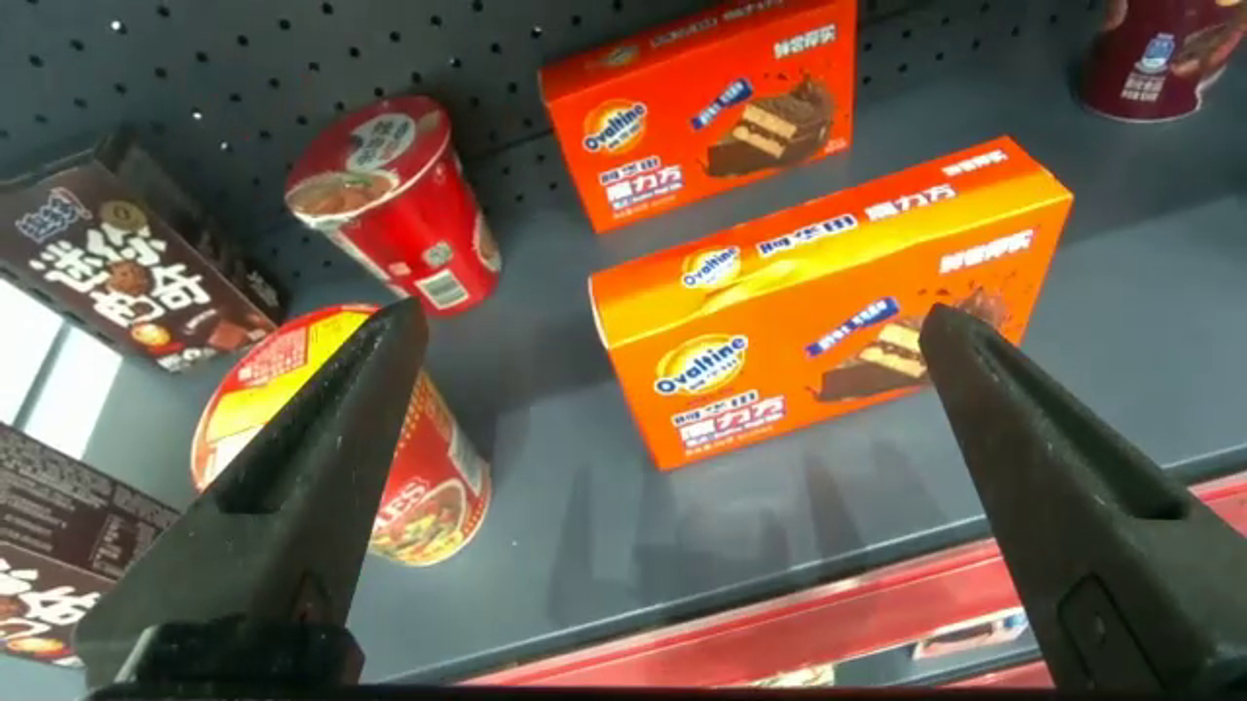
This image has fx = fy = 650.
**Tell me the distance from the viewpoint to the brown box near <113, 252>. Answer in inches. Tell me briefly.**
14.4 inches.

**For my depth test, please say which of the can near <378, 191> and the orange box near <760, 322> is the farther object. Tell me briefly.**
The can is the farther one.

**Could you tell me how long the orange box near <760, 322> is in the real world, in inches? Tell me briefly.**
About 6.8 inches.

